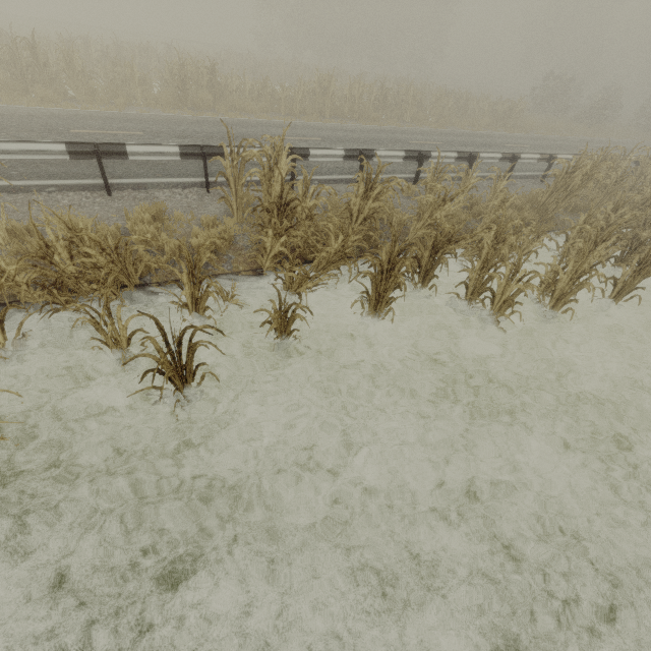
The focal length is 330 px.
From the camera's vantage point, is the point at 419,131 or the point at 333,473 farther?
the point at 419,131

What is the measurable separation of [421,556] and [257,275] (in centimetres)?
464

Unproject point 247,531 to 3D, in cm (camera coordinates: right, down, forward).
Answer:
(-78, 207, 328)

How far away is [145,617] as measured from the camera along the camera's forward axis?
107 inches

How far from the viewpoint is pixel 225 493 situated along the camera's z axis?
351 cm

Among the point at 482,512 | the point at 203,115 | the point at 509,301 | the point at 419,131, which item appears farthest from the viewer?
the point at 419,131

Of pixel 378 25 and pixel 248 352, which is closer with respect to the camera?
pixel 248 352

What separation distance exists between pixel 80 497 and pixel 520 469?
505cm

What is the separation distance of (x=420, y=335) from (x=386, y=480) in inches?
112

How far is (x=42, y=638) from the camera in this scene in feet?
8.39

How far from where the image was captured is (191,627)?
2.71 m

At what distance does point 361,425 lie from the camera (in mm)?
4352

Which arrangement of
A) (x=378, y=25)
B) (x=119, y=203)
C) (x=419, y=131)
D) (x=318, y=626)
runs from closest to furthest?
(x=318, y=626)
(x=119, y=203)
(x=419, y=131)
(x=378, y=25)

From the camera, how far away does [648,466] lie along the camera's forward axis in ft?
14.5

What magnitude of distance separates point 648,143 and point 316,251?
32.7 metres

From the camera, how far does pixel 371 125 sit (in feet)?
52.7

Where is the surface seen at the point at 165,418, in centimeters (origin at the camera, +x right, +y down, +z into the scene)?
(-201, 117, 408)

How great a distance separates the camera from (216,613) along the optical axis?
2789mm

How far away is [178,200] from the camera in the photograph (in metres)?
7.07

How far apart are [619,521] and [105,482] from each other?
5.83 metres

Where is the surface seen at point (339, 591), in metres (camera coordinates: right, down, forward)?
(0.13, 2.46, 3.01)

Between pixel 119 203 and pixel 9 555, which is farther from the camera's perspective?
pixel 119 203

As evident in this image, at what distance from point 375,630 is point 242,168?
6.72 meters
